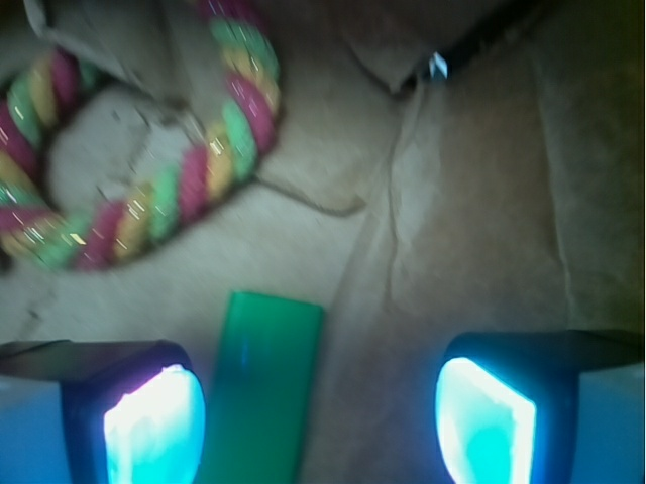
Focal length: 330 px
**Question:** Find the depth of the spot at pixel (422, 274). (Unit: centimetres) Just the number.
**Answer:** 11.2

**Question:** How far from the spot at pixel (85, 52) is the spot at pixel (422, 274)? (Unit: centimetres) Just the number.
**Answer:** 12.8

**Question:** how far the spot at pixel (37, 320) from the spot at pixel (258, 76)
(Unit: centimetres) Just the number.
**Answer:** 10.5

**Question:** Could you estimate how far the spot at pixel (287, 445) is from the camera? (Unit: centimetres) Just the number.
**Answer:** 9.5

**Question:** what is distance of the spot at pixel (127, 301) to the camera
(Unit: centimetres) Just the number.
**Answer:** 10.7

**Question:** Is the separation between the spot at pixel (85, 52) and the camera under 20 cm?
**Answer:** Yes.

